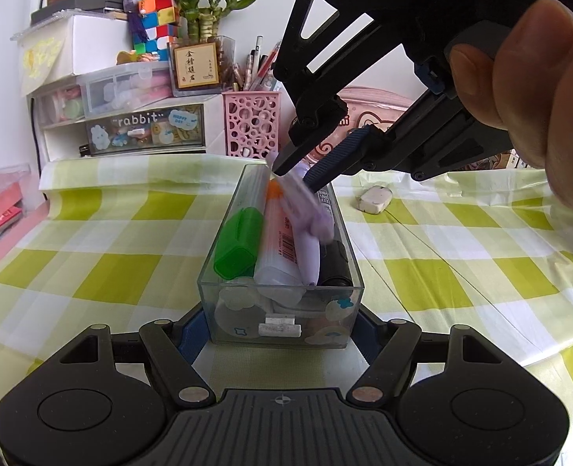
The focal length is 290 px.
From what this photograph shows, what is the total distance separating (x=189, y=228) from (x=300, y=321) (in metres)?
0.16

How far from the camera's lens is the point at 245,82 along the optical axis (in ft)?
1.13

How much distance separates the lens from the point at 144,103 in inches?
10.78

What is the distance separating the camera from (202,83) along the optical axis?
1.055ft

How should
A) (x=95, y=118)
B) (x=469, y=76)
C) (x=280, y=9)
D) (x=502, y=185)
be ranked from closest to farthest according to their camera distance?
1. (x=469, y=76)
2. (x=95, y=118)
3. (x=502, y=185)
4. (x=280, y=9)

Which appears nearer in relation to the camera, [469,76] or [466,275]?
[469,76]

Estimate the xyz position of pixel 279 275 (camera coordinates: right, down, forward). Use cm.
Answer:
(-0.3, 1.6, 11.2)

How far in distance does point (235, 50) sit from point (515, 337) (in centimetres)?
44.9

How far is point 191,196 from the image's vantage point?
29.2 centimetres

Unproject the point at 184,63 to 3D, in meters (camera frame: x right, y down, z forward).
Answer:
(-0.126, -0.211, 0.305)

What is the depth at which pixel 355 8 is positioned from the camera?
0.08 m

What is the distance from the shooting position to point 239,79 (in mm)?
359

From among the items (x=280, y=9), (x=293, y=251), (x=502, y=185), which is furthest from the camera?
(x=280, y=9)

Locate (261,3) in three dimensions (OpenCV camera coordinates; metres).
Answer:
(-0.034, -0.323, 0.319)

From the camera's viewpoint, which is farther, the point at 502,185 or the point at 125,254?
the point at 502,185

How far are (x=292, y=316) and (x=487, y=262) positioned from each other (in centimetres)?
18.9

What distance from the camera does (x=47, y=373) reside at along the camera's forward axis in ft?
0.17

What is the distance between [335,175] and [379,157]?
26mm

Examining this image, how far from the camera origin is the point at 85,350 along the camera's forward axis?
0.239 ft

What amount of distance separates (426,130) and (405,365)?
0.10 m

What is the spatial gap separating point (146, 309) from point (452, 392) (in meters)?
0.16

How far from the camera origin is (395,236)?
0.779 ft

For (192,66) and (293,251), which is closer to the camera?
(293,251)
